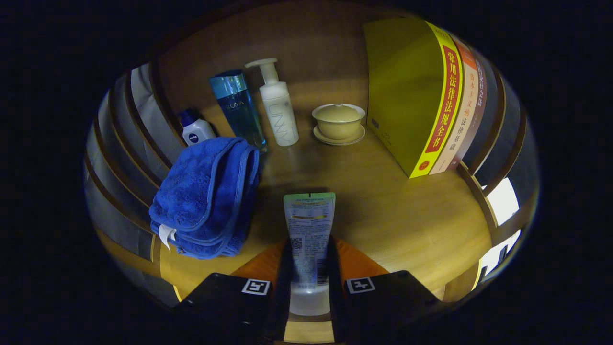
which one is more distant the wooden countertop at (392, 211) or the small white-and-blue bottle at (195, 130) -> the small white-and-blue bottle
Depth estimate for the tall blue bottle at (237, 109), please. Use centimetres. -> 19.4 cm
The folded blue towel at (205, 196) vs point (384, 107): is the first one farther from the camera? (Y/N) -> N
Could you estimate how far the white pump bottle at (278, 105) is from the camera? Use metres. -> 0.219 m
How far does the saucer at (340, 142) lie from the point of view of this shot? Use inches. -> 9.9 in
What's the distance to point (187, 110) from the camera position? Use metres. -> 0.195 m
